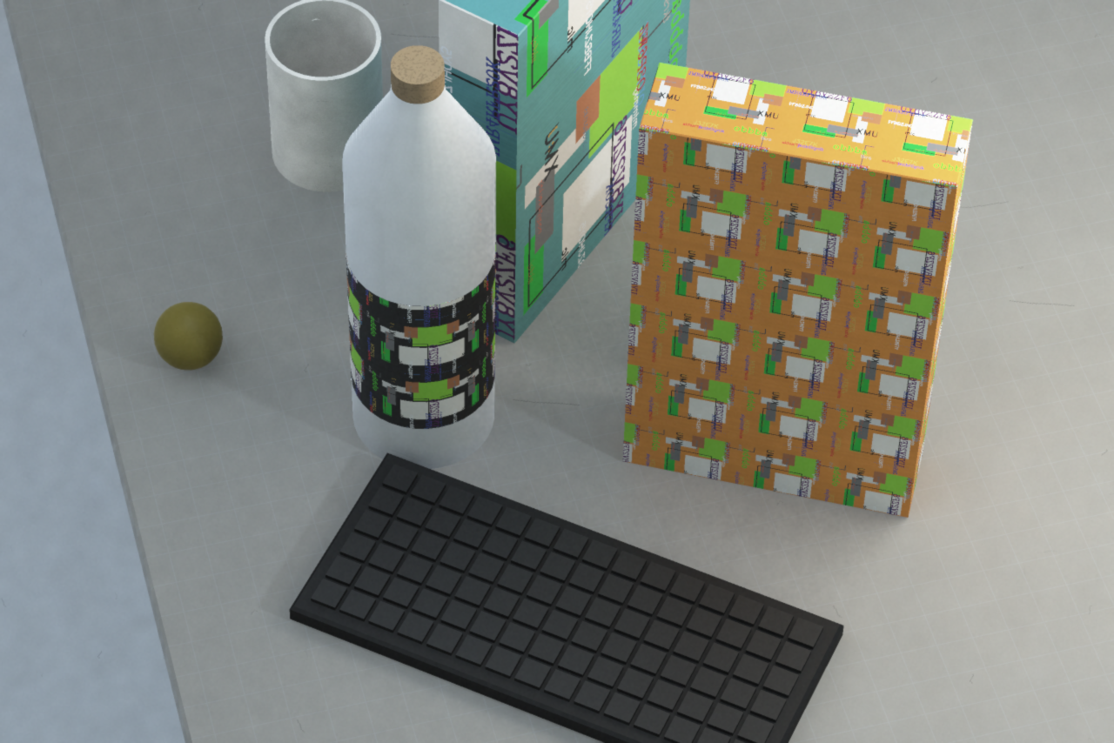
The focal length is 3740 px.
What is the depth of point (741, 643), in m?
2.192
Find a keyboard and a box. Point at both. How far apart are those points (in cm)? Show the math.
Keyboard: pixel (561, 617), depth ≈ 220.2 cm
Box: pixel (788, 285), depth ≈ 213.5 cm
Gap in the image plane ≈ 23.3 cm
Depth gap = 220.2 - 213.5 = 6.7 cm
Total distance = √(gap in the image plane² + depth gap²) = √(23.3² + 6.7²) = 24.2 cm
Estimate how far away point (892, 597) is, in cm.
223.6
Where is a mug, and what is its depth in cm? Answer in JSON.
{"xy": [320, 86], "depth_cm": 235.7}
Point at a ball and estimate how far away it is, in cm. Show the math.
Position in the image: (188, 336)
Opposite edges: (154, 336), (222, 336)
Size in pixels = 222 - 154 = 68 px
Real size ≈ 4.2 cm
Distance = focal length × real size / size in pixels = 3740 × 4.2 / 68 = 231.0 cm
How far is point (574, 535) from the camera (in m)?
2.240
